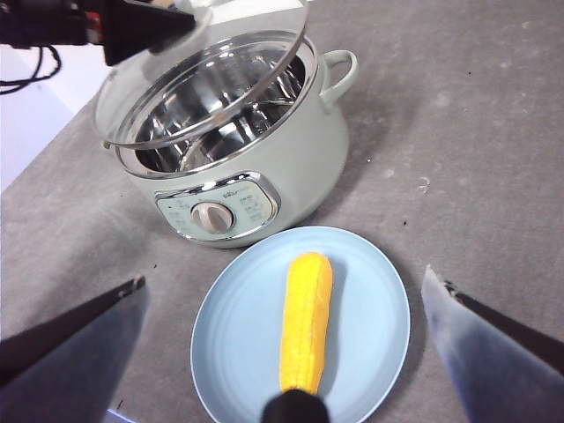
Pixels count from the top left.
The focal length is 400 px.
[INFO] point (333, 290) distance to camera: 14.9 in
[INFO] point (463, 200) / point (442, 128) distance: 4.4 in
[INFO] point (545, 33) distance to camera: 19.8 in
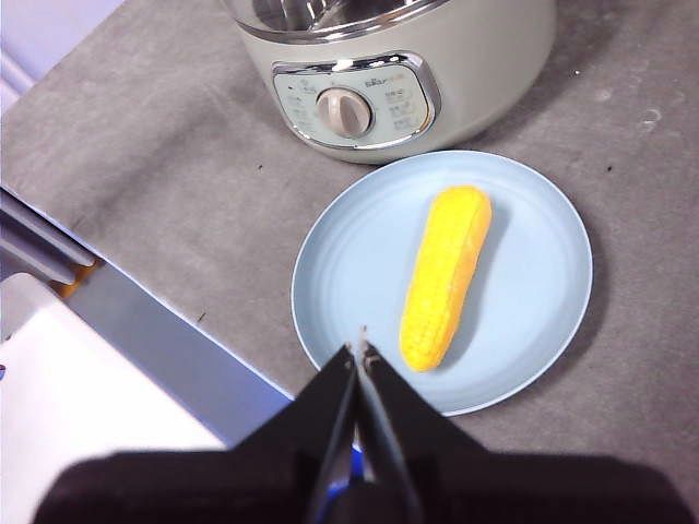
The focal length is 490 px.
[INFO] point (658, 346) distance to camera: 11.2 in
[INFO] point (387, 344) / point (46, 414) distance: 12.2 in
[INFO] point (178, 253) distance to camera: 17.5 in
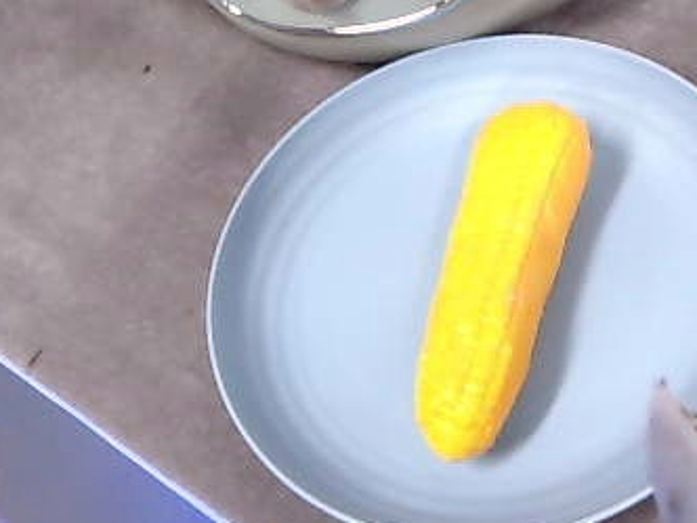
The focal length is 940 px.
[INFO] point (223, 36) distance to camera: 18.3 in
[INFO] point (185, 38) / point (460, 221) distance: 8.4 in
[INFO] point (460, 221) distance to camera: 12.9 in
